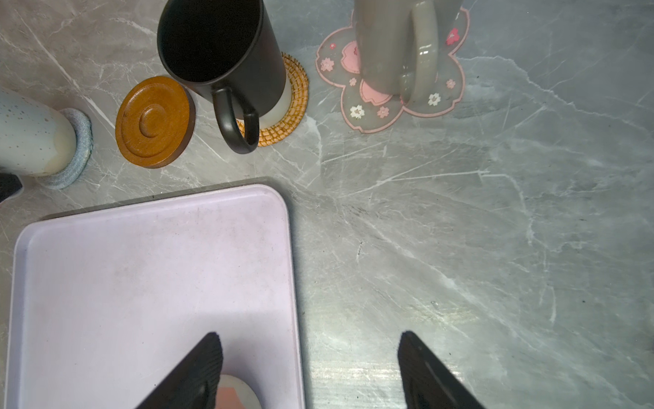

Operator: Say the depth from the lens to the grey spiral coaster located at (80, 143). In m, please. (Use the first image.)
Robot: 0.311 m
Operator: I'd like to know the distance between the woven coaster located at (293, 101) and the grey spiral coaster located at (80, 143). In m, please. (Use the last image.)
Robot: 0.302 m
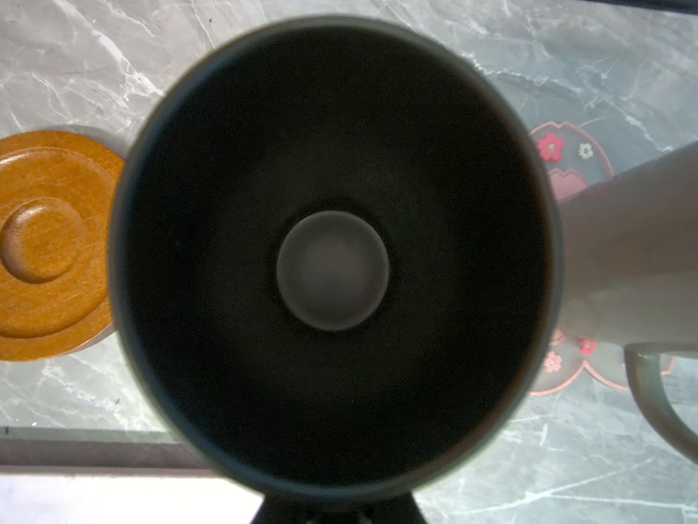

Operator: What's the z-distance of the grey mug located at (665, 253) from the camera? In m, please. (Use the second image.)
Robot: 0.102 m
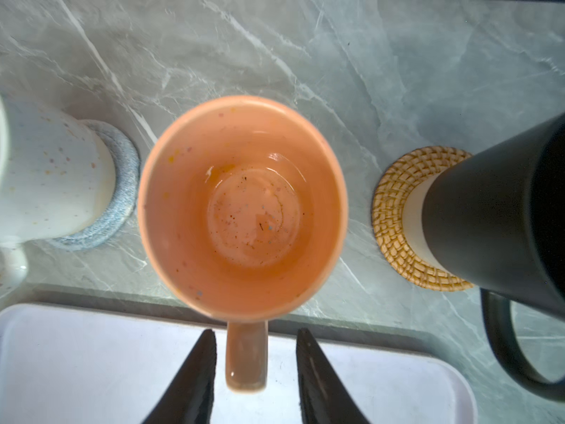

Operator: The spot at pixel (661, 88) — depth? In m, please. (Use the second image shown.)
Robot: 0.201 m
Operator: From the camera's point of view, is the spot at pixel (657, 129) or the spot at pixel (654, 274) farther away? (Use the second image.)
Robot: the spot at pixel (657, 129)
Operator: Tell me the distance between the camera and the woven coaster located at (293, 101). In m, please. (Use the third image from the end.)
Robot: 0.268 m
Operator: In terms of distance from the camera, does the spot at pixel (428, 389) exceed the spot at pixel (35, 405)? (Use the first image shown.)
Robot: no
